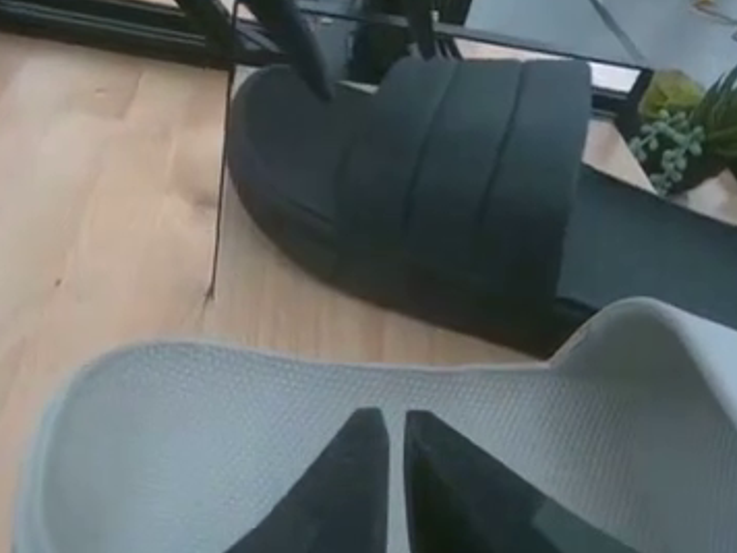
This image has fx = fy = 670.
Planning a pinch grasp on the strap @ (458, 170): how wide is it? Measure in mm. It measures about 69 mm.
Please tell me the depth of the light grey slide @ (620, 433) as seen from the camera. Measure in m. I'd say 0.157 m.
